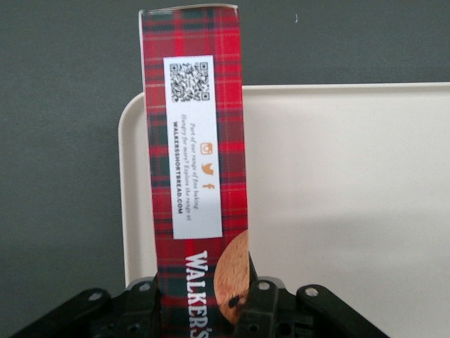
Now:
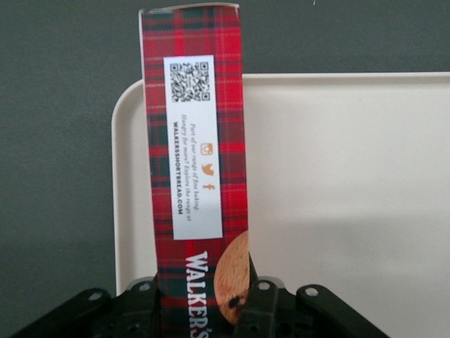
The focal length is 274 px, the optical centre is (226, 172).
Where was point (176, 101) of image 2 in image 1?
moved
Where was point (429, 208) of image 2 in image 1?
[397, 202]
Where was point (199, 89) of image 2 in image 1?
moved
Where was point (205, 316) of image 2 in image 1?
moved
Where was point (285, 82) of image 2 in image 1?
[272, 92]
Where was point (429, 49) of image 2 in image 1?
[398, 63]
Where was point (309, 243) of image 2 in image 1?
[293, 234]
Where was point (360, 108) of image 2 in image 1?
[338, 114]
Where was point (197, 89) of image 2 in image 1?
moved
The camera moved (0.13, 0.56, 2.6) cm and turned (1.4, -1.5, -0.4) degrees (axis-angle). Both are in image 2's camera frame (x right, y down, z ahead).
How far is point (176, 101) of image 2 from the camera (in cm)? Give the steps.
Same point in image 1: it moved, so can't triangulate
Depth by eye: about 10.1 cm
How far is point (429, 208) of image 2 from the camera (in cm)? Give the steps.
Same point in image 1: (397, 202)
Lens distortion: small
Corrected for the turn = (397, 202) rotated by (-1.4, 1.5, 0.4) degrees = (407, 211)
Disparity in x = 407 - 429 = -22 px
Pixels from centre = 407 - 226 = 181 px
Depth = (focal length * move right - pixels from centre * move ahead) / disparity = (274 * 0.13 - 181 * 2.6) / (-22) = (35.62 - 470.6) / (-22) = -434.98 / (-22) = 19.8 cm
